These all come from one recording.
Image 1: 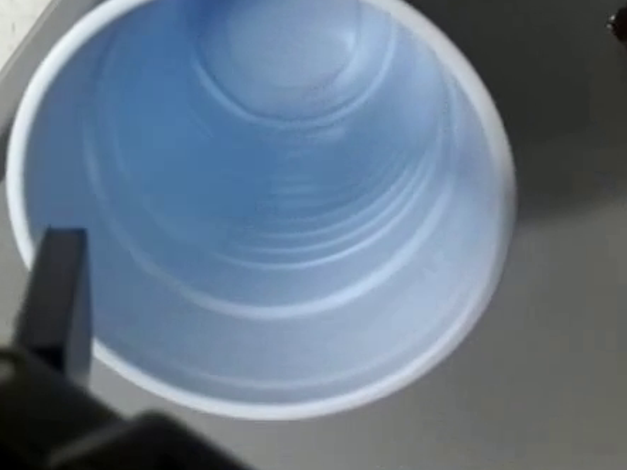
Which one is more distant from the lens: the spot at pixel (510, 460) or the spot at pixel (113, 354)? The spot at pixel (510, 460) sits farther back.
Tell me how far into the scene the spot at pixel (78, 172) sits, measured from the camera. The depth is 21.5 centimeters.
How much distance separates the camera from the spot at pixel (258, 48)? It's about 29.3 centimeters away.
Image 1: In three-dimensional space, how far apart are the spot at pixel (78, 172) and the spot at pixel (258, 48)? Around 9.4 centimeters, point to point.
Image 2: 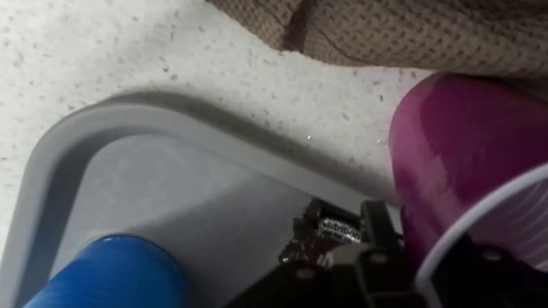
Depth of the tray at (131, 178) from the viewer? Looks like 25.0 centimeters.
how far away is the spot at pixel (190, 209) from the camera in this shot Looks like 25.5 centimeters.
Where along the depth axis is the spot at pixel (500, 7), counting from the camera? It's 18.0 centimeters away.
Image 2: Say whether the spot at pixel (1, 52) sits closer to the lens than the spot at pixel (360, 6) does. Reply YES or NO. NO
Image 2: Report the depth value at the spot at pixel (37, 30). 22.5 centimeters.
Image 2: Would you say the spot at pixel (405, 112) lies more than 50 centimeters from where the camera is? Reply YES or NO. NO
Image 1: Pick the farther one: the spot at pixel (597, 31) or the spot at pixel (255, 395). Farther: the spot at pixel (597, 31)
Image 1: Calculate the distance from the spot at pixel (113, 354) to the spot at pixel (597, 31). Straight line: 16.5 centimeters.
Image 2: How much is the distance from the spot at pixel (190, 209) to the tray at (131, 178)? I'd say 3.1 centimeters.
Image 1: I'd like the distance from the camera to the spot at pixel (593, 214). Somewhere near 32.1 centimeters.
